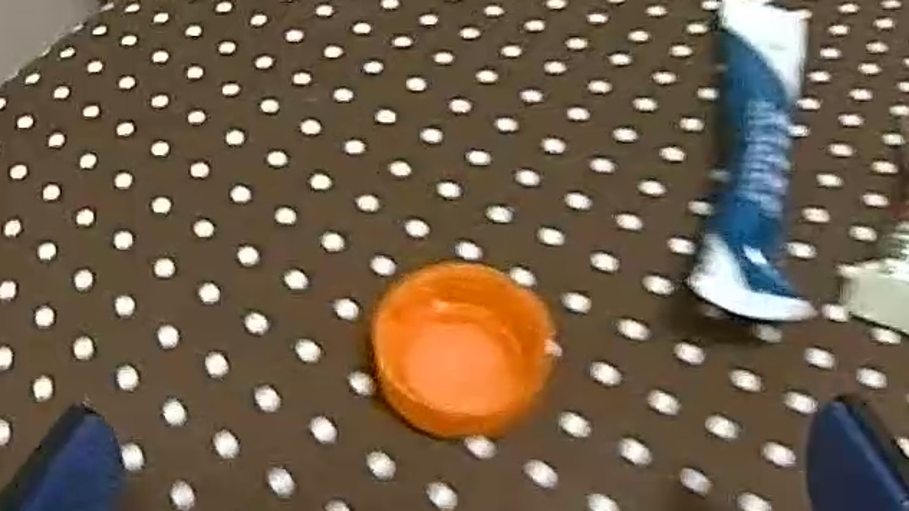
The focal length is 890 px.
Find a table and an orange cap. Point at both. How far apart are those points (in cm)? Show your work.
Table: at (310, 142), depth ≈ 19.7 cm
Orange cap: at (458, 348), depth ≈ 15.8 cm
Difference across the image ≈ 5.1 cm
Depth difference = 19.7 - 15.8 = 3.9 cm
Distance = sqrt(difference across the image^2 + depth difference^2) = sqrt(5.1^2 + 3.9^2) = 6.4 cm
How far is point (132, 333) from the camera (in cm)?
16.2
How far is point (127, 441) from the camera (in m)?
0.15
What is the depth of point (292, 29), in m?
0.22
